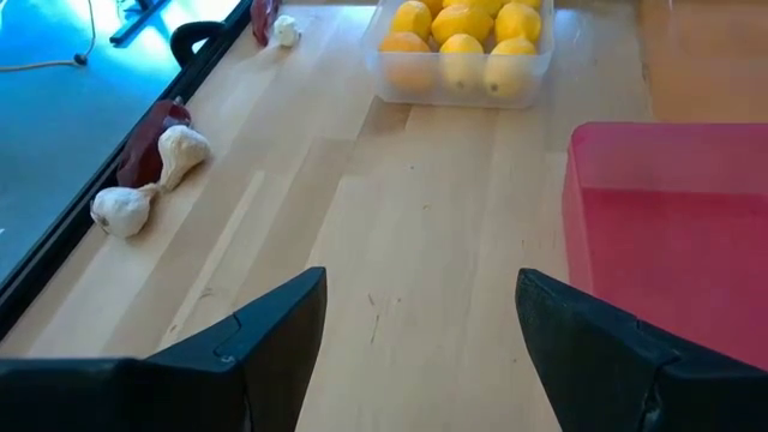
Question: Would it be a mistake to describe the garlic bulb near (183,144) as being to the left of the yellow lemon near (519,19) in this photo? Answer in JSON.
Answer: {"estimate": "no"}

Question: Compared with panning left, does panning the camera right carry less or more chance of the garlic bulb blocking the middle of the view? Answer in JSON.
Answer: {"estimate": "less"}

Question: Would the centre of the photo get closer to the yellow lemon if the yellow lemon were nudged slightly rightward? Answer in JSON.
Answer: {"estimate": "no"}

